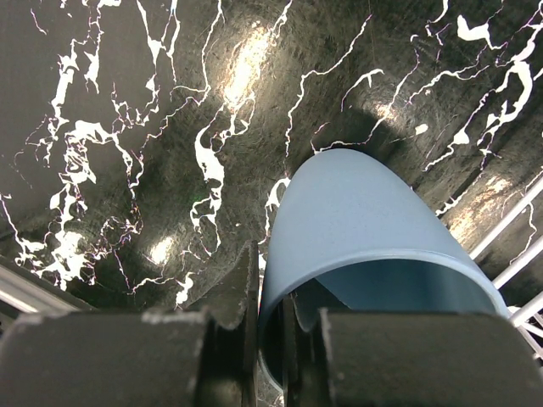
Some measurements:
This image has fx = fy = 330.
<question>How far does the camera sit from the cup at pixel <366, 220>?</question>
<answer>approx. 9.5 cm</answer>
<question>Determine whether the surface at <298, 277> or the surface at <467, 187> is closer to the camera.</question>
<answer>the surface at <298, 277></answer>
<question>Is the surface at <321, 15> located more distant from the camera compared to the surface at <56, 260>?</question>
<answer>no</answer>
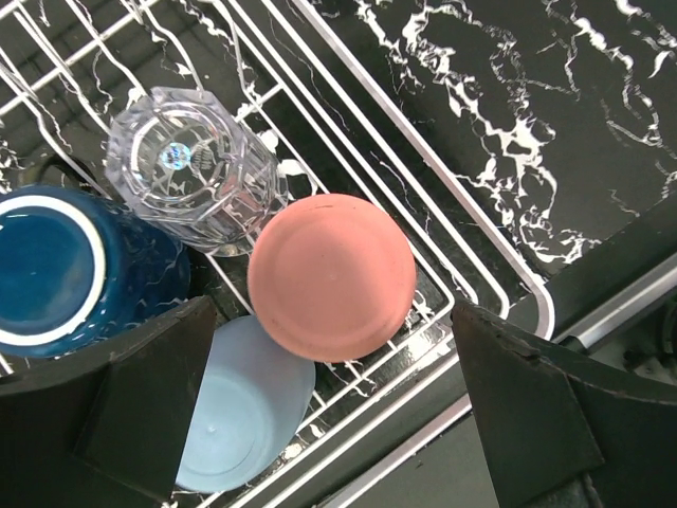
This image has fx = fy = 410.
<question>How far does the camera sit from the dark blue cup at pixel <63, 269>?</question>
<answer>approx. 19.2 cm</answer>
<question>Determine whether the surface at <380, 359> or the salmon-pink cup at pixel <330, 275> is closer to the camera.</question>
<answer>the salmon-pink cup at pixel <330, 275></answer>
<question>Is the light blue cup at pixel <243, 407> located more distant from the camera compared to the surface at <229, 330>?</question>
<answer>no</answer>
